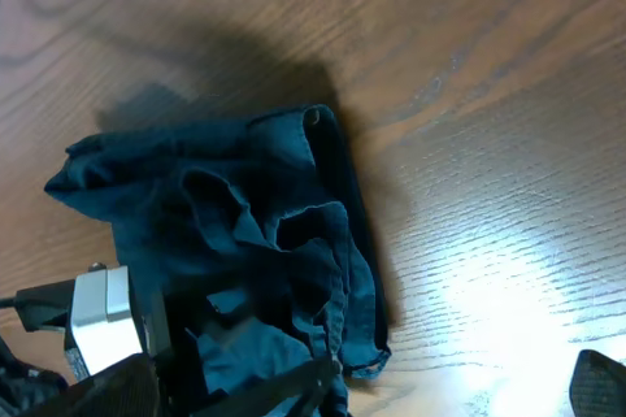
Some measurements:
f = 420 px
How far does the blue cloth at pixel [222, 195] lie from the point of view of this shot (cm)?

27.7 centimetres.

How far should the hand move laterally to line up with the blue cloth at pixel [222, 195] (cm)?

From here, 9.2 centimetres to the left.

